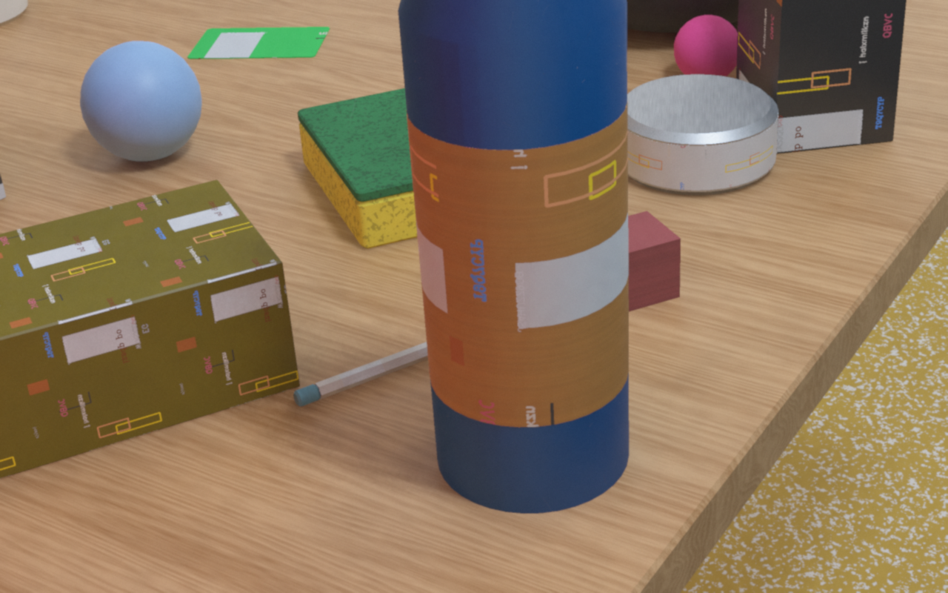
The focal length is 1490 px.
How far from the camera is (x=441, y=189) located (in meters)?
0.501

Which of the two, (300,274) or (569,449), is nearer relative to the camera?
(569,449)

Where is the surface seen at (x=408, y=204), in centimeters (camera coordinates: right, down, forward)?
(-3.2, -4.6, 73.6)

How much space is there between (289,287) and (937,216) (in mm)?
330

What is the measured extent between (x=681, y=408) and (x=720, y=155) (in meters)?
0.190

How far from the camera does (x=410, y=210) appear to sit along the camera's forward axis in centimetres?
73.8

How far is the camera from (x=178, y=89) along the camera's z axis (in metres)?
0.814

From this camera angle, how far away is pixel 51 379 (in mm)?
585

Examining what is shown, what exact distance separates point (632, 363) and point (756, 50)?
0.256 m

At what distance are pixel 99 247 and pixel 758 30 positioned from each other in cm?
38.2

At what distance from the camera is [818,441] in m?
1.603

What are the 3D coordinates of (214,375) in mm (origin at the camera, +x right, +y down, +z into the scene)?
(-108, 33, 618)

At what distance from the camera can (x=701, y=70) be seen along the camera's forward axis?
2.876 feet

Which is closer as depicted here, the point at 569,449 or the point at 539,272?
the point at 539,272

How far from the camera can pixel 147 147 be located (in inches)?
32.19

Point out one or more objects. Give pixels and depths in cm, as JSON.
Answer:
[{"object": "can", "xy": [700, 134], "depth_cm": 75.3}, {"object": "card", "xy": [259, 43], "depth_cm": 99.3}]

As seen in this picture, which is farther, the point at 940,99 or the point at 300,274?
the point at 940,99

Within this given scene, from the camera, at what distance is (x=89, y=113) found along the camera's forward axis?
2.668 ft
